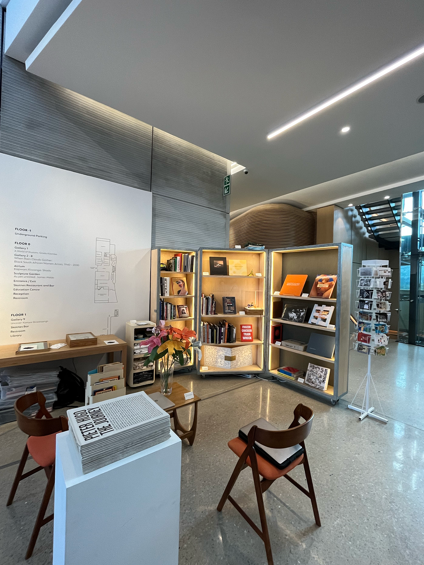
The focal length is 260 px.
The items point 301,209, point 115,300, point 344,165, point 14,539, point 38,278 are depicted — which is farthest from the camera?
point 301,209

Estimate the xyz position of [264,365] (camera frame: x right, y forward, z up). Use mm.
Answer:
(892, 4487, -1426)

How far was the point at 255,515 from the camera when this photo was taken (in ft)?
6.09

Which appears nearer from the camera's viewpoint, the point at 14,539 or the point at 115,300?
the point at 14,539

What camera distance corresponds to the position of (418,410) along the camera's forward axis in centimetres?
353

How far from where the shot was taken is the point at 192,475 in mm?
2197

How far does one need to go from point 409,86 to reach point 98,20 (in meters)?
3.24

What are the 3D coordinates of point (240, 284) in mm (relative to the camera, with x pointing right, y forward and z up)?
(517, 4760, -46)

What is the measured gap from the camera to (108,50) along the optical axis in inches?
103

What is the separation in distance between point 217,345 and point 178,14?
4038 mm

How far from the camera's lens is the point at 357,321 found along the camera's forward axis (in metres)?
3.53

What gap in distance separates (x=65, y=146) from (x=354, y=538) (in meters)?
5.00

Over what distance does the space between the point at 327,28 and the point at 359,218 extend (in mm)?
8222

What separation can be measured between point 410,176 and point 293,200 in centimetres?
291

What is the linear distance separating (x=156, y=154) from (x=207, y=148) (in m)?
0.91

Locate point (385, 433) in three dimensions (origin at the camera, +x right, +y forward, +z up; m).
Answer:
(1.94, 2.96, -1.70)

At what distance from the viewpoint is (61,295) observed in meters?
3.55

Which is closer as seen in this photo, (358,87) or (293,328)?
(358,87)

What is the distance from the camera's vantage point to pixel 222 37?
245 cm

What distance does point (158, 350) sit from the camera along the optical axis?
2.20 m

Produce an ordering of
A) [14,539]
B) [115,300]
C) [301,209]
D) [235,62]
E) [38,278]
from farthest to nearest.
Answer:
[301,209], [115,300], [38,278], [235,62], [14,539]

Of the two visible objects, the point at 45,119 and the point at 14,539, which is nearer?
the point at 14,539

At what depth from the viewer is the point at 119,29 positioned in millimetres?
2403
